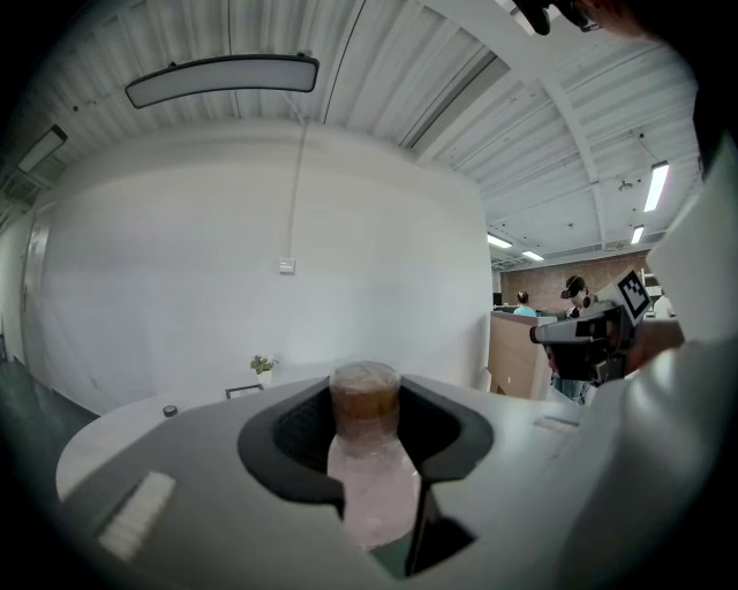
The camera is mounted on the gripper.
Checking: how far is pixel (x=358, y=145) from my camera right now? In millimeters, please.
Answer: About 1191 mm
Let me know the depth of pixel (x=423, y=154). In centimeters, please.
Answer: About 129.9 cm
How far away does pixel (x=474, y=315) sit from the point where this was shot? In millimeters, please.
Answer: About 1535 mm
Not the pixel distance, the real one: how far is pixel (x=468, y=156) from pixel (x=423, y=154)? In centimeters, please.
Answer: About 63.3 cm
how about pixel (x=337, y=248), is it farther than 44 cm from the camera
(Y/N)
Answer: Y
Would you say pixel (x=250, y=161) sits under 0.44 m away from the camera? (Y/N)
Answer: N
